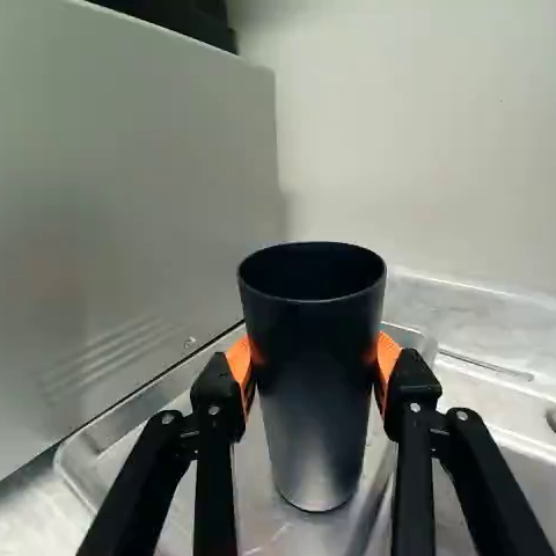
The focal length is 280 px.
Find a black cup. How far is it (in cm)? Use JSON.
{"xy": [313, 289], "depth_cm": 17.3}
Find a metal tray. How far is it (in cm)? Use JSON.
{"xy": [273, 527], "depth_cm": 19.0}
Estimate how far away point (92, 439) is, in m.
0.227
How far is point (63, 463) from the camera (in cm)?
20.3
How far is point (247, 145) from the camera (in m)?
0.310
